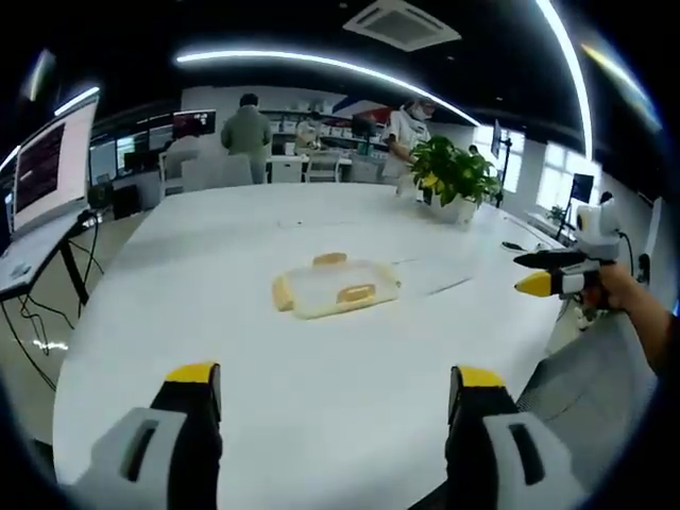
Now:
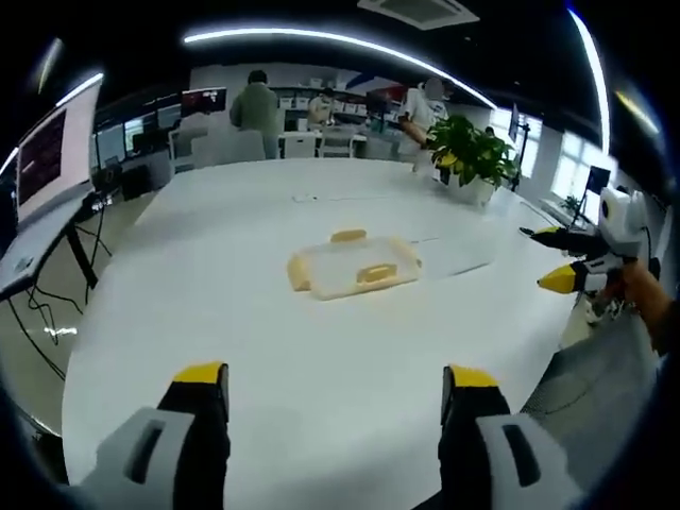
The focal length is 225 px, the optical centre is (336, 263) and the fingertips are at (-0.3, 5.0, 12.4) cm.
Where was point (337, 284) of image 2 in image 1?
[319, 304]
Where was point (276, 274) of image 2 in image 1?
[261, 295]
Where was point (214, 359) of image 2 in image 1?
[205, 360]
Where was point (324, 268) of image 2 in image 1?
[306, 289]
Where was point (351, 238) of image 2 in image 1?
[332, 261]
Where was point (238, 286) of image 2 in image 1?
[225, 306]
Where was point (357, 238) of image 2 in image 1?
[338, 261]
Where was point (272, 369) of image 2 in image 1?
[259, 382]
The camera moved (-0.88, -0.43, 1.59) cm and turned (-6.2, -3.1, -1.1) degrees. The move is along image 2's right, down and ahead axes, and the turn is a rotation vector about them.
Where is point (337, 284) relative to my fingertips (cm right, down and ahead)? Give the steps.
In image 1: (319, 304)
Lens distortion: small
Corrected for the turn = (319, 304) rotated by (6.2, 3.1, 1.1) degrees = (331, 279)
Disparity in x = 331 − 337 = -6 px, too small to triangulate
Depth by eye ≈ 29.7 cm
Right of the camera = (x − centre x) × depth ÷ focal length = (337 − 336) × 29.7 ÷ 225 = 0.1 cm
Down from the camera = (y − centre y) × depth ÷ focal length = (284 − 263) × 29.7 ÷ 225 = 2.8 cm
From the fingertips = (right, down, depth) − fingertips = (0.1, 2.8, 29.7) − (-0.3, 5.0, 12.4) = (0.4, -2.2, 17.3) cm
Between the fingers? no
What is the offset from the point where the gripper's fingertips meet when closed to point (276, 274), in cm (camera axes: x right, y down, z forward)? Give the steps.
In image 1: (261, 295)
Lens distortion: small
Corrected for the turn = (261, 295) rotated by (6.2, 3.1, 1.1) degrees = (275, 269)
Disparity in y = 269 − 274 = -5 px, too small to triangulate
Depth by eye ≈ 30.7 cm
Right of the camera ≈ -8.4 cm
Down from the camera ≈ 1.6 cm
From the fingertips = (right, down, depth) − fingertips = (-8.4, 1.6, 30.7) − (-0.3, 5.0, 12.4) = (-8.1, -3.4, 18.3) cm
Between the fingers? no
